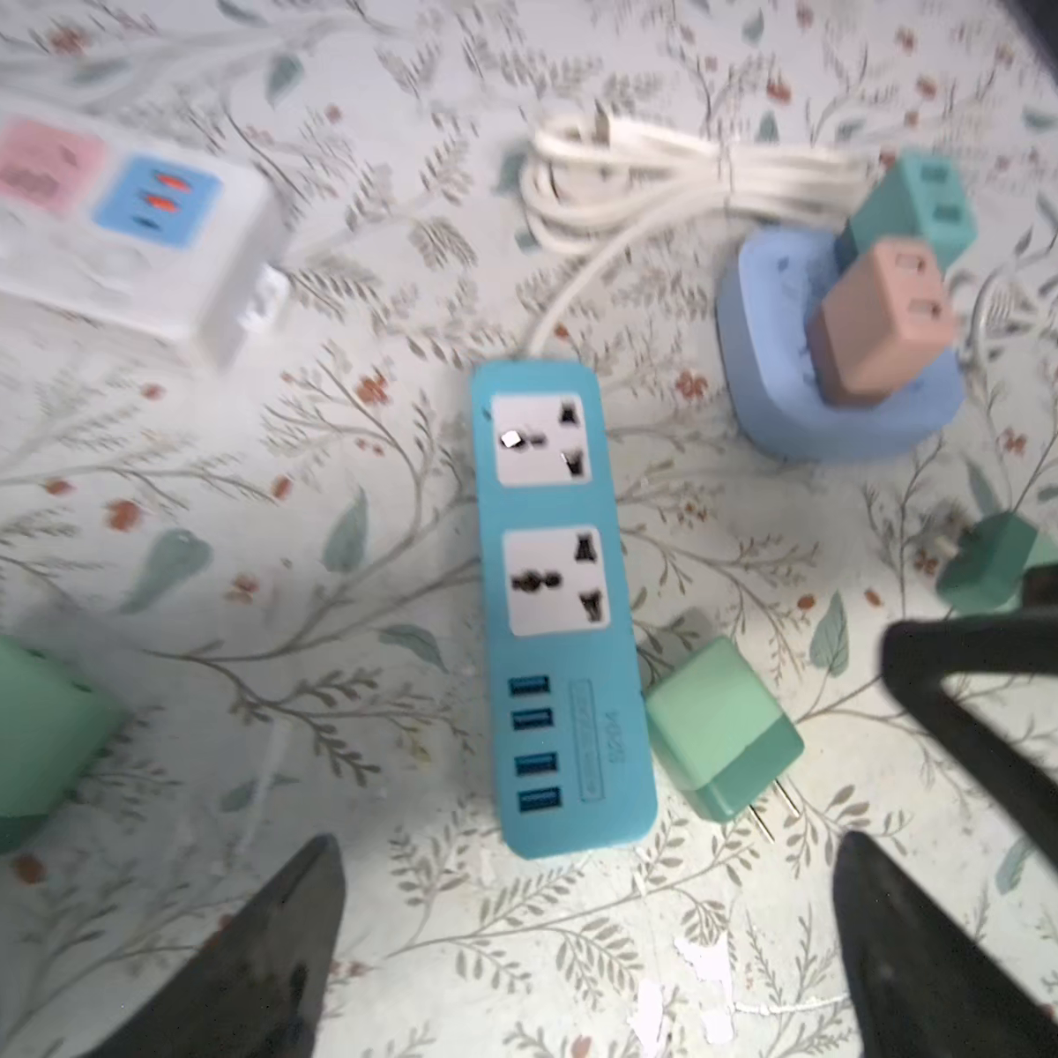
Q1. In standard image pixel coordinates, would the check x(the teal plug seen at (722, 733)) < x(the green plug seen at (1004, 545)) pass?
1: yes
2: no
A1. 1

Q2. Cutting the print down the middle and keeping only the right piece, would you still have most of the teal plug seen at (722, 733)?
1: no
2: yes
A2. 2

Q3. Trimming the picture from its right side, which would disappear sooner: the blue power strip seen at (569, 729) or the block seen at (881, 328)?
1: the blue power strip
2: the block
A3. 2

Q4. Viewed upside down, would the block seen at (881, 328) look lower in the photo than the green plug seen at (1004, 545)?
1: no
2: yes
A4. 2

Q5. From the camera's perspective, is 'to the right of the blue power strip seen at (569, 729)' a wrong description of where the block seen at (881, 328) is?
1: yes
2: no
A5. 2

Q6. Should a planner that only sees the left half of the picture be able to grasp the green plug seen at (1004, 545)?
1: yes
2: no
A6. 2

